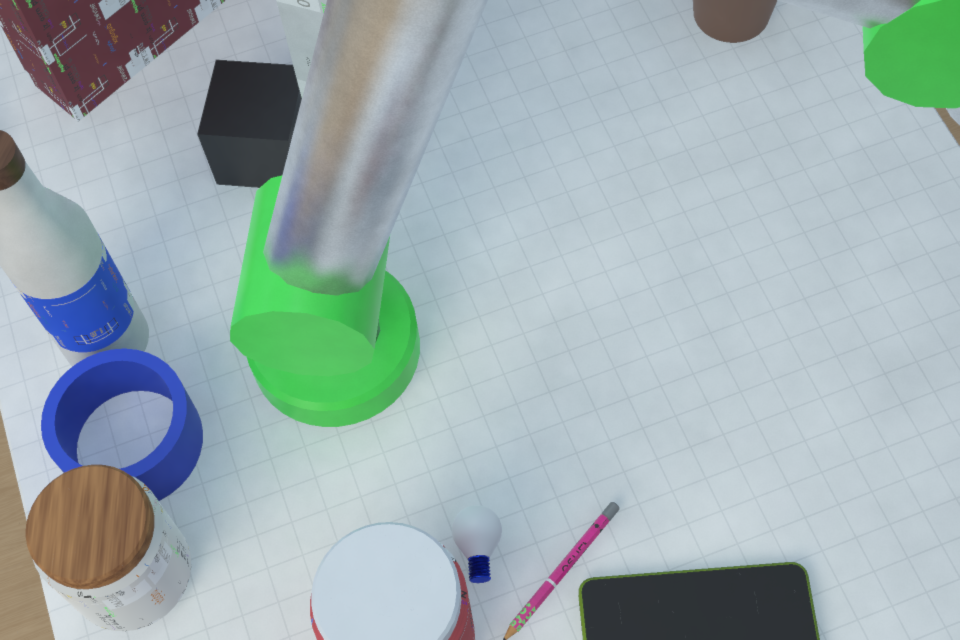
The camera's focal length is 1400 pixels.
Prompt: What's the distance from my viewpoint to the pencil at (562, 570) (cm)? Use a full sentence.
Response: Measured from the camera, the pencil at (562, 570) is 87.9 cm away.

Prompt: Please tell me the depth of the cube at (249, 121) as seen from the camera. (Unit: cm) Use a full sentence.
Response: Along the camera's viewing axis, the cube at (249, 121) is 97.6 cm out.

Prompt: What's the camera's distance to the point at (287, 396) (cm)? Use a full sentence.
Response: The point at (287, 396) lies at roughly 91.2 cm from the camera.

Prompt: Which lies at the greater depth: the point at (889, 111) or the bottle at (63, 266)? Use a full sentence.
Response: Seen from the camera, of the point at (889, 111) and the bottle at (63, 266) the further one is the point at (889, 111).

Prompt: Between the point at (44, 628) and the point at (642, 73), what's closest to the camera? Use a full sentence.
Response: Of the two, the point at (44, 628) and the point at (642, 73), the one nearest the camera is the point at (642, 73).

